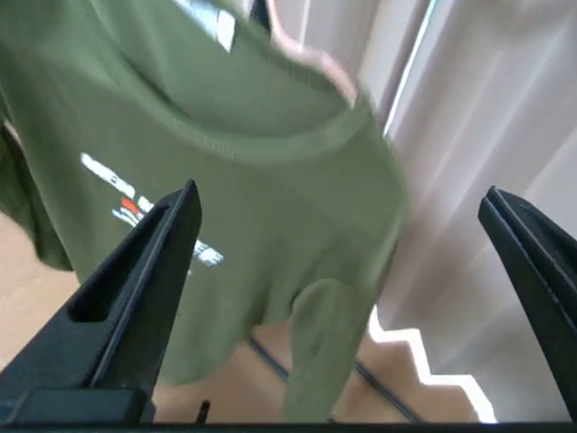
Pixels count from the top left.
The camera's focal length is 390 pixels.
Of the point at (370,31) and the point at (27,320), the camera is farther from the point at (27,320).
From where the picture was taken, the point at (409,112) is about 67.5 cm away.
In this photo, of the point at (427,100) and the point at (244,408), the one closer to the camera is the point at (427,100).
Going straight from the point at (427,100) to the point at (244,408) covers 80.7 cm.
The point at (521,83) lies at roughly 53.3 cm from the camera.
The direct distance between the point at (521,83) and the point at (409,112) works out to 18.6 cm.
